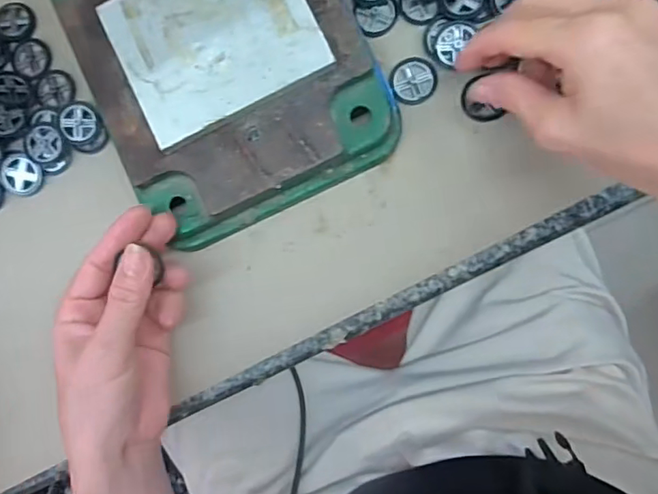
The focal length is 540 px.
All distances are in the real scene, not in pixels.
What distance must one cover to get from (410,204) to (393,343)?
26.9 cm

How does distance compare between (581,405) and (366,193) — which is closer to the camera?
(366,193)

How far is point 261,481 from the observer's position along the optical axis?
47.2 cm

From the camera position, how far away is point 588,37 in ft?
0.82

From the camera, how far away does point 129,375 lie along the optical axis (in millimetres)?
264

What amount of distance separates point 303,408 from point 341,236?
247mm

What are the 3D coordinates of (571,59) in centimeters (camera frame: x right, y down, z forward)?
(10.3, -8.2, 25.4)

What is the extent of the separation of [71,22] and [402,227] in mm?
236

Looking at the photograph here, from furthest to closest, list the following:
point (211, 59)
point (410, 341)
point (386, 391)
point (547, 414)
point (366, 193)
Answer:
point (410, 341)
point (386, 391)
point (547, 414)
point (366, 193)
point (211, 59)

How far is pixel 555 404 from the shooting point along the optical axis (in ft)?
1.48

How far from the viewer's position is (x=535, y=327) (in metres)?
0.49

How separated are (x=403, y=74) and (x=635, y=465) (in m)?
0.33

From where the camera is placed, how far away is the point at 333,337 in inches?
13.18

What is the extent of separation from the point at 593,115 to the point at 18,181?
0.33 m

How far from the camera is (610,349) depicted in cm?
49.1

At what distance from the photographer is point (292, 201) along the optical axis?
0.33 meters

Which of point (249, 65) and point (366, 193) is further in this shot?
point (366, 193)

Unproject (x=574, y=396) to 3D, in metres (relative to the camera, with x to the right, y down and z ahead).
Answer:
(0.189, 0.118, 0.455)

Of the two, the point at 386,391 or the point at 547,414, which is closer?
the point at 547,414

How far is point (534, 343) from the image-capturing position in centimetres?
47.9

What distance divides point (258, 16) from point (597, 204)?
0.731 feet

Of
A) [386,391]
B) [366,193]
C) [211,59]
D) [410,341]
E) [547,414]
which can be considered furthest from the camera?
[410,341]

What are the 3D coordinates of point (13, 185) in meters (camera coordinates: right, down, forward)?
(-0.213, -0.041, 0.334)
